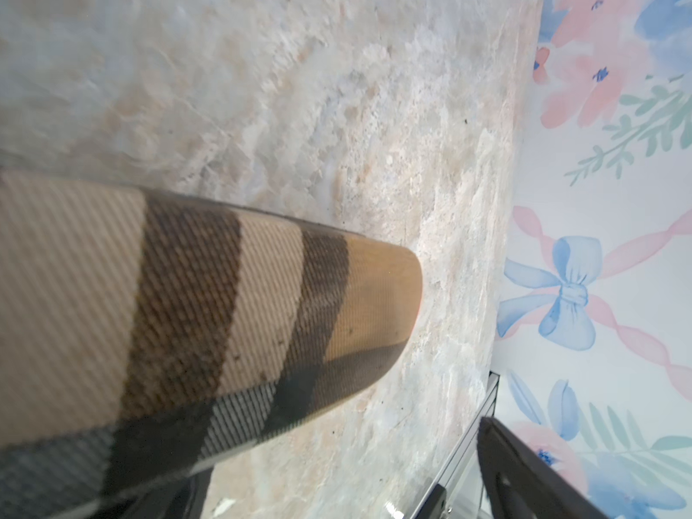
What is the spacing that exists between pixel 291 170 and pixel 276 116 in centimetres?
1.8

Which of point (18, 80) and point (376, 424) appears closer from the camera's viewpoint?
point (18, 80)

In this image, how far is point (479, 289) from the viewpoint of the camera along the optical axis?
306 mm

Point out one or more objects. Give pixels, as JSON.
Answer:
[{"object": "plaid eyeglass case", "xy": [191, 315]}]

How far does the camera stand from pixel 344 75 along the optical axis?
122mm

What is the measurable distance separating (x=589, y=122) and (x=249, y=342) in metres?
0.449

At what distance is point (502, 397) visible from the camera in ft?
1.556

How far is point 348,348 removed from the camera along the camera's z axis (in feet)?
0.305

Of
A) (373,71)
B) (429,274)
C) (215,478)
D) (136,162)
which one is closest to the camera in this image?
(136,162)

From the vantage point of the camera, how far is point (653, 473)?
1.192ft

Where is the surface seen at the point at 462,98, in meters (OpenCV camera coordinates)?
(0.082, -0.106, 0.206)

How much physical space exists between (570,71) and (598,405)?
40.5 centimetres

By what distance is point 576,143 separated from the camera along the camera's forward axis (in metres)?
0.355

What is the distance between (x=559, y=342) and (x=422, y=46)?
0.418 metres

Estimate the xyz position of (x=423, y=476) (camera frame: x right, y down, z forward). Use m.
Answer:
(0.074, 0.196, 0.276)

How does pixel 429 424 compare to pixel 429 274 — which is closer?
pixel 429 274

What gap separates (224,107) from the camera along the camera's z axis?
89 millimetres

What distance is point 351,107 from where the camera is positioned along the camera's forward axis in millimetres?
128
